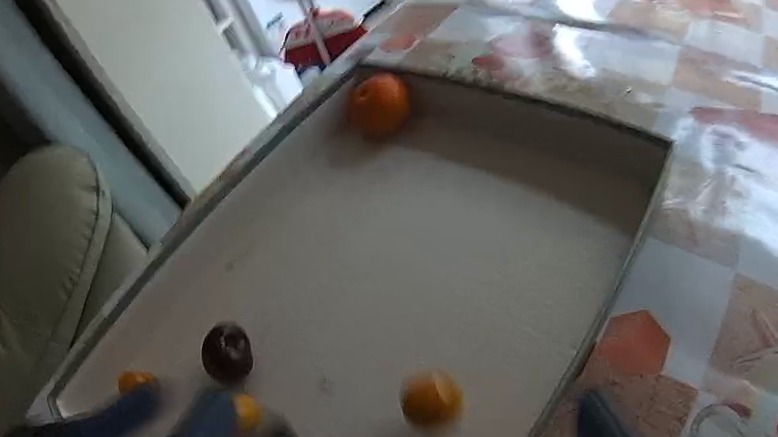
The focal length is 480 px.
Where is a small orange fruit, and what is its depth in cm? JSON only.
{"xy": [432, 397], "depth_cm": 16.7}
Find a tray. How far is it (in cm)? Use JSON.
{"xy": [416, 240], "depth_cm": 24.1}
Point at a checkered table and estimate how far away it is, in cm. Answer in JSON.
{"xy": [766, 61], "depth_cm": 25.5}
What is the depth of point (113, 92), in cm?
73.8
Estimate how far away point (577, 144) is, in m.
0.232
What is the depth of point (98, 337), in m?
0.223
